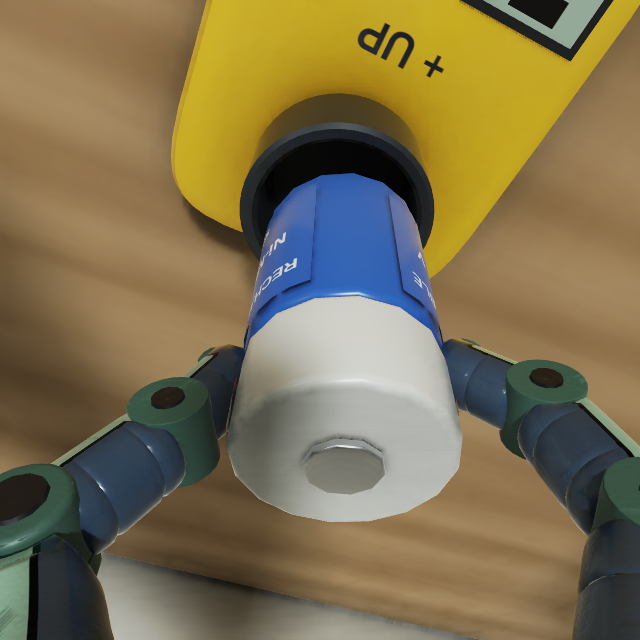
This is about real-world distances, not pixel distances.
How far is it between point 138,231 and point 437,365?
5.48 inches

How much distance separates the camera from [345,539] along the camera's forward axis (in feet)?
1.019

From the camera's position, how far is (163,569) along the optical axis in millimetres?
343

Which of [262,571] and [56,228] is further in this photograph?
[262,571]

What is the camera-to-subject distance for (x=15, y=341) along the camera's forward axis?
220mm

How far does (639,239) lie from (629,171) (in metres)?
0.026

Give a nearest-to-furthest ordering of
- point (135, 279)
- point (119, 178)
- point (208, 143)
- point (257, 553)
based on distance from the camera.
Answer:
point (208, 143) < point (119, 178) < point (135, 279) < point (257, 553)

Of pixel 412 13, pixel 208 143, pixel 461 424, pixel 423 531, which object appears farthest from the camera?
pixel 423 531

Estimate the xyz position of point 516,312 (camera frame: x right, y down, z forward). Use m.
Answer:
(0.072, -0.003, 0.201)

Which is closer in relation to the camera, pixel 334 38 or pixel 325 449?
pixel 325 449

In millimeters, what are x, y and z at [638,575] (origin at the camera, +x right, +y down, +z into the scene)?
(28, 23, 48)

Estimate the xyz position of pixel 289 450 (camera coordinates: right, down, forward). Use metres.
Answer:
(-0.004, 0.018, 0.074)

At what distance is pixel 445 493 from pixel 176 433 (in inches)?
9.17

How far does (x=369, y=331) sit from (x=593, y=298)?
6.05 inches

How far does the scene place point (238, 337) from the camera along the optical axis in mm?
214

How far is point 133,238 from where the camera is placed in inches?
7.36

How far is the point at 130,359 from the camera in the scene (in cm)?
22.5

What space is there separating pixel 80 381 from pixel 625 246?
8.56 inches

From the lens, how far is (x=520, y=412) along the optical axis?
7.5 centimetres

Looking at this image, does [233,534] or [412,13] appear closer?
[412,13]

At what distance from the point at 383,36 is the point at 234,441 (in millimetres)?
98

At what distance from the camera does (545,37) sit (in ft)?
0.401

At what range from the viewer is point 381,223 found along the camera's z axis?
9.7cm
